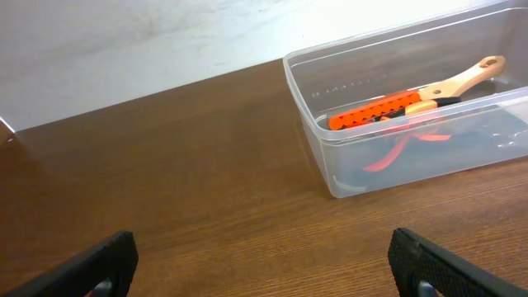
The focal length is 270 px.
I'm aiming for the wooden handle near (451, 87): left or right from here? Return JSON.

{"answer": "right"}

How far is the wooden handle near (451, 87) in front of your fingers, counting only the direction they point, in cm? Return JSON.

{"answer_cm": 28.3}

